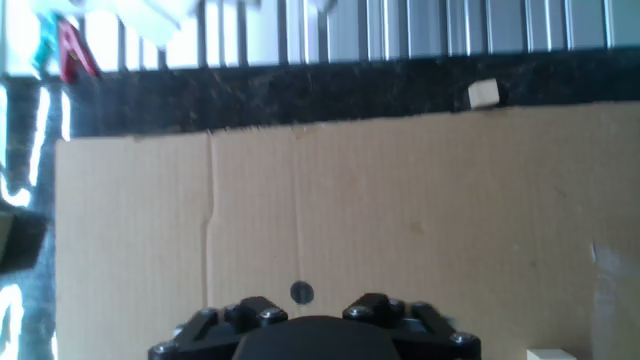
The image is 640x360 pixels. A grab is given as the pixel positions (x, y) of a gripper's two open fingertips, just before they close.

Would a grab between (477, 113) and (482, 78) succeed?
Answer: Yes

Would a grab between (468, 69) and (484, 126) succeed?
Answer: Yes

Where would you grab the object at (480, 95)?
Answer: [[460, 97], [505, 95]]

